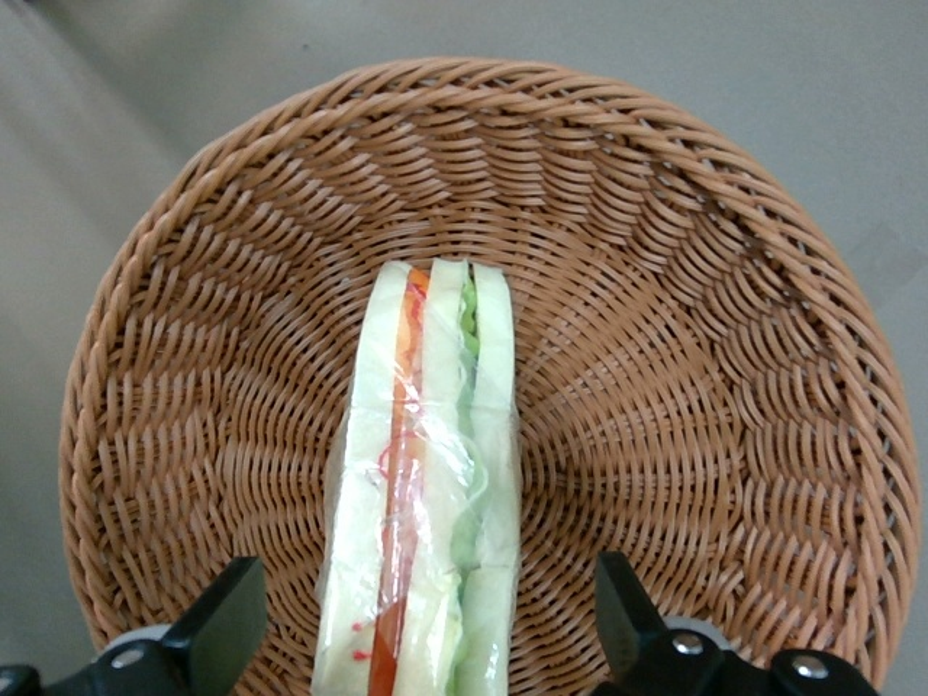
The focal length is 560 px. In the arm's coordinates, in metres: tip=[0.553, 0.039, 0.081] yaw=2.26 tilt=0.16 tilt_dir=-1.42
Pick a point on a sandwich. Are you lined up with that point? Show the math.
Sandwich: at (428, 492)
Where the gripper would land: (426, 536)
Offset right in the picture: about 0.003 m
Offset up in the picture: about 0.017 m
Picture right, in the arm's axes = (cos(yaw), sin(yaw)) = (cos(2.26), sin(2.26)) = (-0.636, 0.772)
Picture up, in the arm's axes = (-sin(yaw), cos(yaw)) = (-0.772, -0.636)
Move = offset right * picture right + offset up * picture up = 0.003 * (-0.636, 0.772) + 0.017 * (-0.772, -0.636) = (-0.015, -0.008) m
Goal = tip + move = (0.553, 0.039) + (-0.015, -0.008) = (0.538, 0.031) m
Distance to move = sqrt((-0.015)^2 + (-0.008)^2) = 0.017 m
Lined up (within 0.02 m)? 0.017 < 0.02, so yes
